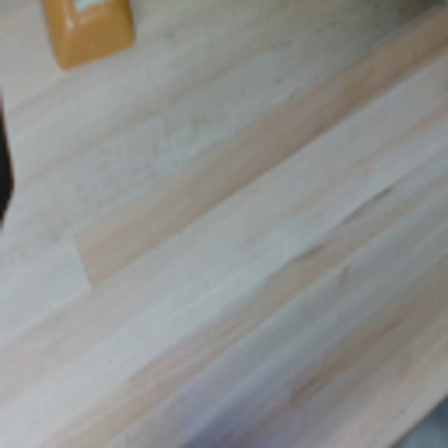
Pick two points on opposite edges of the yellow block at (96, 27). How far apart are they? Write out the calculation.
Actual size: about 4.4 cm
Edge pixels: (52, 35), (131, 22)
Apparent size = sqrt((131 - 52)^2 + (35 - 22)^2) = 80 px
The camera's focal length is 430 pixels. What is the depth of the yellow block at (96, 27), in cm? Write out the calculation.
Depth = focal length * actual size / apparent size = 430 * 4.4 / 80 = 23.7 cm
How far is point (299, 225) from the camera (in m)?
0.387
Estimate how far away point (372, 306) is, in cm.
46.3
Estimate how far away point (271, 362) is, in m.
0.422
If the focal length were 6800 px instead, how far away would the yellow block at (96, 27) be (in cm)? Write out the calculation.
Depth = focal length * actual size / apparent size = 6800 * 4.4 / 80 = 374.0 cm
